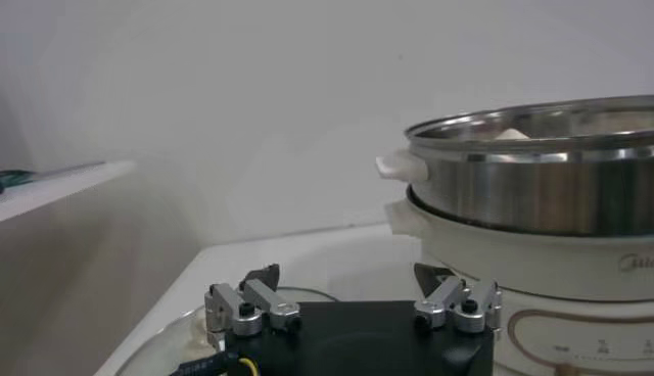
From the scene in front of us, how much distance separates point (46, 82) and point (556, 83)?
98.0 cm

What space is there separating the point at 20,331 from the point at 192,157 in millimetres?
593

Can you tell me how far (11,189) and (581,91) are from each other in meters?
0.97

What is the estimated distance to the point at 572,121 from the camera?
0.43 meters

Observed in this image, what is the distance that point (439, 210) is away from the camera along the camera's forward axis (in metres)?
0.32

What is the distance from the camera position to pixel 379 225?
706 millimetres

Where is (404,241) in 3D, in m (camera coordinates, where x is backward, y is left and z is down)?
(-0.616, -0.136, 0.092)

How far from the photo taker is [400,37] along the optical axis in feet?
2.04

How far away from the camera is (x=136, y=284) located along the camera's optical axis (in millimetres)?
751

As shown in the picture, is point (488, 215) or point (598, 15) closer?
point (488, 215)

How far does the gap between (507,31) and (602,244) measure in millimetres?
534

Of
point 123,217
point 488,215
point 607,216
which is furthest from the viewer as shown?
point 123,217

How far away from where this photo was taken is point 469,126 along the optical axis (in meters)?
0.46

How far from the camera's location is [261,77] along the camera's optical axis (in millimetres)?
635

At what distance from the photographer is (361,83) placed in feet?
2.11

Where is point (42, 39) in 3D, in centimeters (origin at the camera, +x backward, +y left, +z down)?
(-60.7, 52.5, -27.7)

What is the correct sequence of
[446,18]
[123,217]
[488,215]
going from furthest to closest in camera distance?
[123,217] → [446,18] → [488,215]

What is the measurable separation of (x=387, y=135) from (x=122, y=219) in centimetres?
58.3

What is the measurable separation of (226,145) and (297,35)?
0.824 feet

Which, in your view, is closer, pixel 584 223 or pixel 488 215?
pixel 584 223

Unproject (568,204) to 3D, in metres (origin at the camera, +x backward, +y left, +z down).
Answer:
(-0.234, -0.167, 0.010)

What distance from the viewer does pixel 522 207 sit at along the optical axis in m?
0.25

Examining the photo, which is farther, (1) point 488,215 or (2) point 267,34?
(2) point 267,34
